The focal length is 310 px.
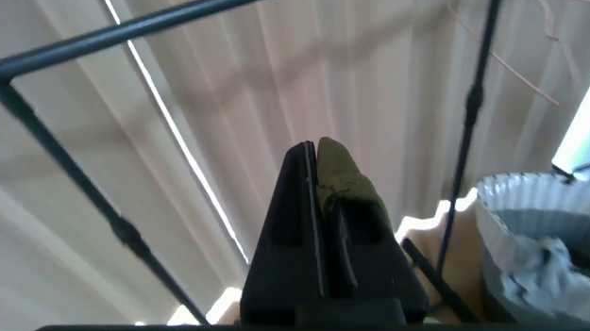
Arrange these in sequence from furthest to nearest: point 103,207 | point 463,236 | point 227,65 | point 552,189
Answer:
point 463,236 → point 552,189 → point 227,65 → point 103,207

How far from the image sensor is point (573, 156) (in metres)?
1.212

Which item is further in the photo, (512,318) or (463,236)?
(463,236)

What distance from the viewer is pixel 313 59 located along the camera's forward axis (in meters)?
0.685

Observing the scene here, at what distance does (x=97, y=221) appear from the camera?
805mm

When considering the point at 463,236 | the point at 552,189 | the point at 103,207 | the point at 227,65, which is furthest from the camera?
the point at 463,236

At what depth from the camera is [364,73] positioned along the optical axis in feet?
2.478

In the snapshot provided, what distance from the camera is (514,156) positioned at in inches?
46.84

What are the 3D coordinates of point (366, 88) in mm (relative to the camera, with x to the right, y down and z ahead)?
(181, -197, 783)

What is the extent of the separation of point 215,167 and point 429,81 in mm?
607

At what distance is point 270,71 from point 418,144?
0.543m

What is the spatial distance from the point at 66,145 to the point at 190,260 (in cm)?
54.5

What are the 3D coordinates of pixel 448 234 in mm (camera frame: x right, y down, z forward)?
(450, 202, 904)

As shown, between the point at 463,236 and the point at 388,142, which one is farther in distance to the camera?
the point at 463,236

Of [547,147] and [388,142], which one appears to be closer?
[388,142]

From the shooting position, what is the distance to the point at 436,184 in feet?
3.698

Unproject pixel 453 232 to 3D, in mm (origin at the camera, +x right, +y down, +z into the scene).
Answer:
(617, 261, 1202)

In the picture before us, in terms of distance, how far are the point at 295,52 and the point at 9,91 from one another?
48.7 cm

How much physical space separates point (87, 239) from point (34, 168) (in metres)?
0.252

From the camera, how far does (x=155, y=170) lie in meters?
0.786

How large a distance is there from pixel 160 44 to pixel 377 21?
45.7 cm

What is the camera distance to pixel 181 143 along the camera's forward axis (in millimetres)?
712

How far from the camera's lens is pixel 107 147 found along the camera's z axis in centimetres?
69.5
